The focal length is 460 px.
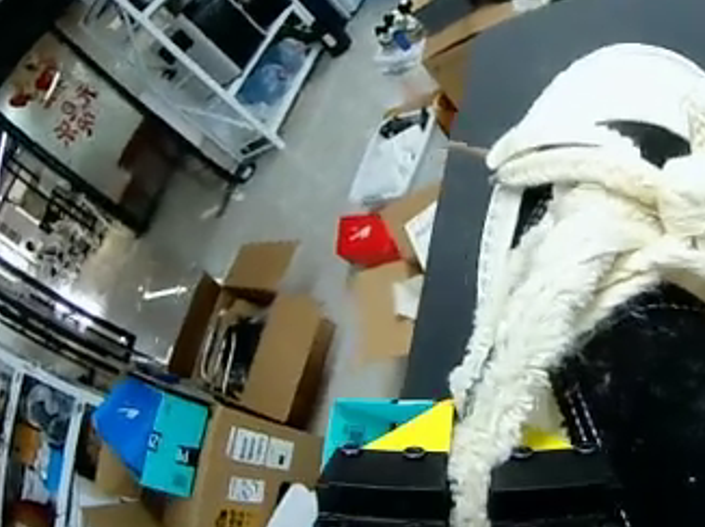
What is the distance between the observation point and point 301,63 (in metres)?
3.380

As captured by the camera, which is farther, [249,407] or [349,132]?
[349,132]

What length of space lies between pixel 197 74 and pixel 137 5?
668 millimetres

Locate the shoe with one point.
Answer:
[641,294]

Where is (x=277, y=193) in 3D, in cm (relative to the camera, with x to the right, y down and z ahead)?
(-49.0, -44.1, 290.5)

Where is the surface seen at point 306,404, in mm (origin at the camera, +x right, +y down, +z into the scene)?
(-205, 562, 1778)

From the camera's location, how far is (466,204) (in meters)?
0.678

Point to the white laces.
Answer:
(701, 201)

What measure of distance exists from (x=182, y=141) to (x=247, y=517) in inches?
108.34

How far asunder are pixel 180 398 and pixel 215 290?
836 millimetres

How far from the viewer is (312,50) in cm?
346.2

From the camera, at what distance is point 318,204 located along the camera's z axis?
248.7cm

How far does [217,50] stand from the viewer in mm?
2737

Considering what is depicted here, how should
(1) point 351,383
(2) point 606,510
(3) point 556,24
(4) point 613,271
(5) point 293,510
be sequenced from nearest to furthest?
(2) point 606,510 < (4) point 613,271 < (3) point 556,24 < (5) point 293,510 < (1) point 351,383

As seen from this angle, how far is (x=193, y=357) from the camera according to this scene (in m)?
1.936

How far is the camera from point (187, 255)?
3.445m

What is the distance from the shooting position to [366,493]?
0.264 feet

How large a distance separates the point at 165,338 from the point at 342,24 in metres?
2.932

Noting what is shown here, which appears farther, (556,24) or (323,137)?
(323,137)
